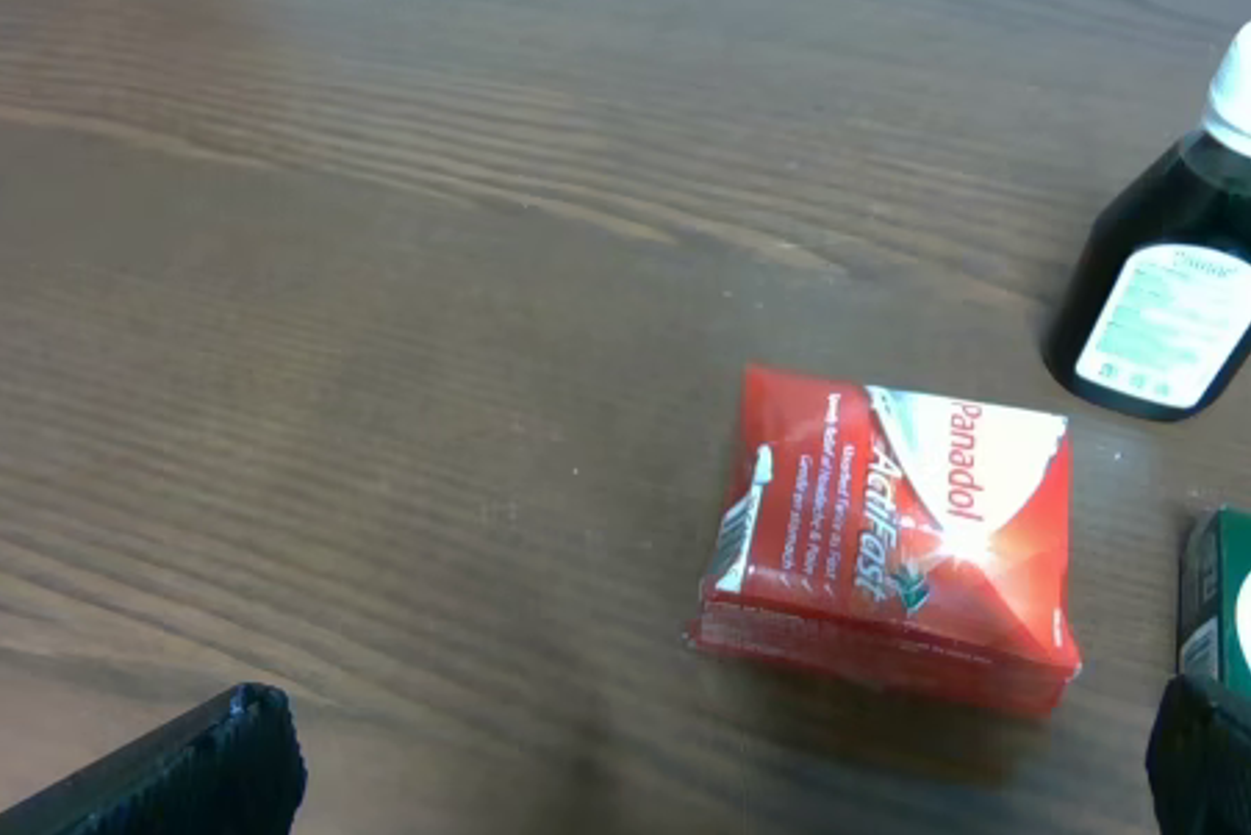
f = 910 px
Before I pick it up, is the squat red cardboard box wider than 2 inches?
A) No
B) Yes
B)
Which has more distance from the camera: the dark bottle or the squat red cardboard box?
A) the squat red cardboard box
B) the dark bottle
B)
